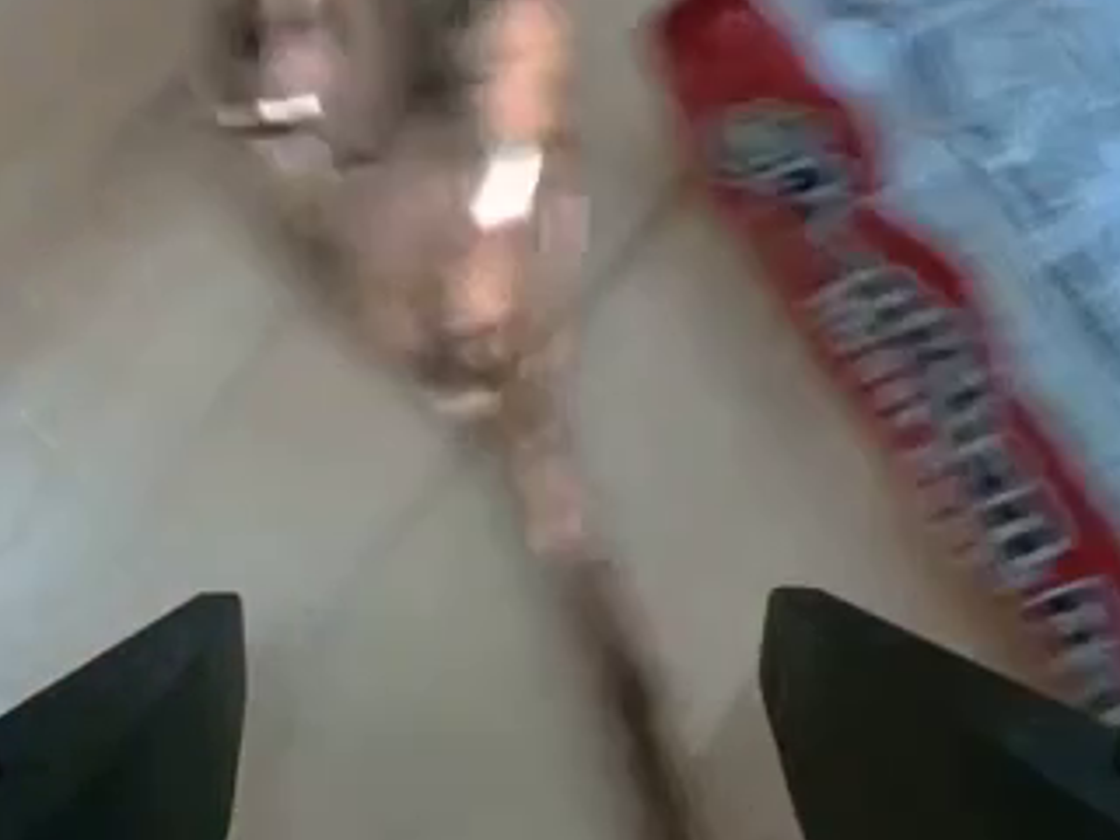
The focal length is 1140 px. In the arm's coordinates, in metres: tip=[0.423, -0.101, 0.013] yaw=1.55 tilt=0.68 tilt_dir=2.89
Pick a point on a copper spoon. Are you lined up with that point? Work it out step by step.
Copper spoon: pixel (449, 222)
Spot straight below the gripper: (481, 665)
Gap right in the picture ≈ -0.006 m
Gap up in the picture ≈ 0.047 m
Picture right, in the arm's axes = (cos(yaw), sin(yaw)) = (cos(1.55), sin(1.55)) = (0.021, 1.000)
Picture up, in the arm's axes = (-sin(yaw), cos(yaw)) = (-1.000, 0.021)
Move = gap right × picture right + gap up × picture up = -0.006 × (0.021, 1.000) + 0.047 × (-1.000, 0.021) = (-0.047, -0.005) m
New position = tip + move = (0.423, -0.101) + (-0.047, -0.005) = (0.376, -0.106) m
Distance to move = √((-0.047)² + (-0.005)²) = 0.047 m
Lined up (within 0.02 m)? 0.047 ≥ 0.02, so no
